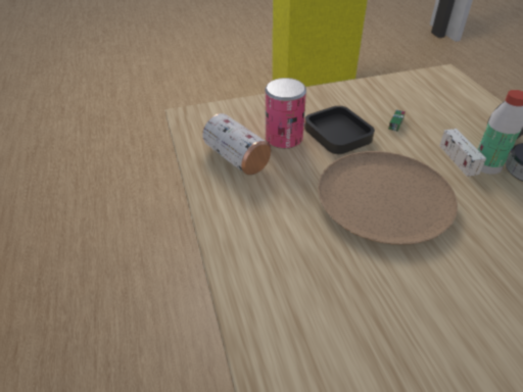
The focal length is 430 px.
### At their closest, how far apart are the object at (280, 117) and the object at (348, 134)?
1.3 centimeters

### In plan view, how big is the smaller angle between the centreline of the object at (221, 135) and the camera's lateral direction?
49 deg

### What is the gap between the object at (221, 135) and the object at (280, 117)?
3.7 centimeters

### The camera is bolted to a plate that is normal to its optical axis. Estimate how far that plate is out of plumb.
43 deg

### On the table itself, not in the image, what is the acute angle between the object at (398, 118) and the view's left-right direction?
63 deg

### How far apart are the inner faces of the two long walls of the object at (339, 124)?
8.8 centimeters

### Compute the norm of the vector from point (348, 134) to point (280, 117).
15.4 centimeters

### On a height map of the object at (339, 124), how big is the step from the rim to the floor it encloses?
1.5 centimeters

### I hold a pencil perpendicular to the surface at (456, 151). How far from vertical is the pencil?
89 deg

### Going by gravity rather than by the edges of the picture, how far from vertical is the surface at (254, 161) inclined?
0 deg

